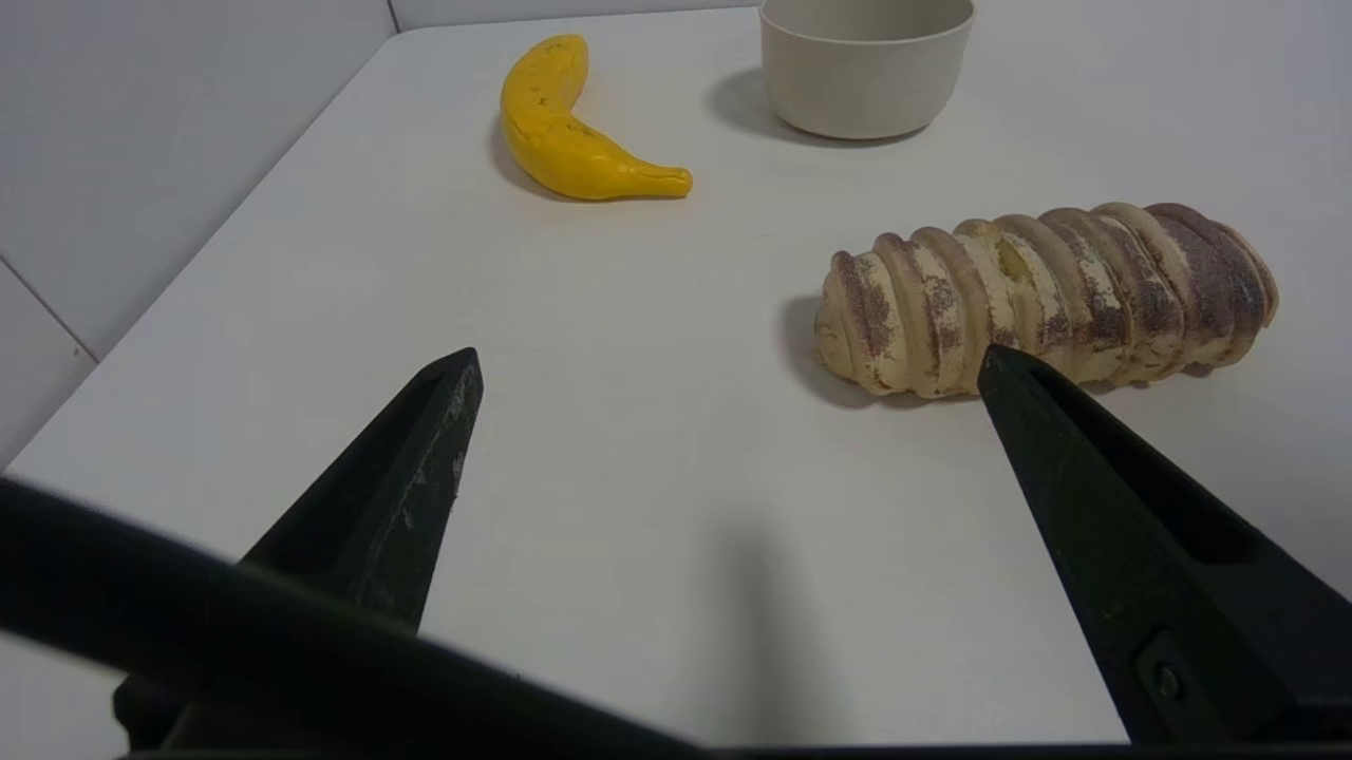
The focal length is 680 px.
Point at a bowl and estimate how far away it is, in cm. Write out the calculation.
Pixel: (861, 56)
Endpoints: (764, 69), (959, 69)
Size in the image = 959 - 764 = 195 px
True size ≈ 10.0 cm
Distance from the camera = focal length × true size / size in the image = 680 × 10.0 / 195 = 34.9 cm
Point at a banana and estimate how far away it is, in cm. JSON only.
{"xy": [565, 154], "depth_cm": 32.9}
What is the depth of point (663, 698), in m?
0.174
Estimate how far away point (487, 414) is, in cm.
24.8
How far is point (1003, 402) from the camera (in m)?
0.110
